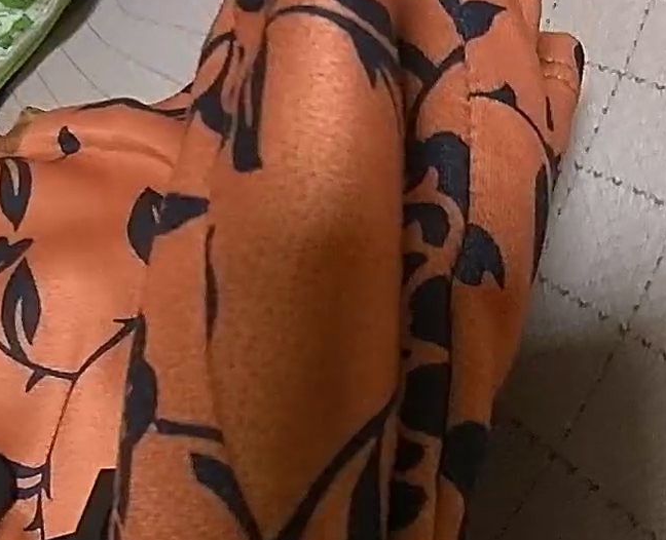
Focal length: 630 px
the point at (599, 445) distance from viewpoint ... 13.3 centimeters
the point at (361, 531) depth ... 6.3 centimeters
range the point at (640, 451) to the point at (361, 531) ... 9.2 centimeters
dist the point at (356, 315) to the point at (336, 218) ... 1.1 centimeters
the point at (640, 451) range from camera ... 12.6 centimeters
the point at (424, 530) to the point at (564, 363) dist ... 8.7 centimeters
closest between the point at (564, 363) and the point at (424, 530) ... The point at (424, 530)
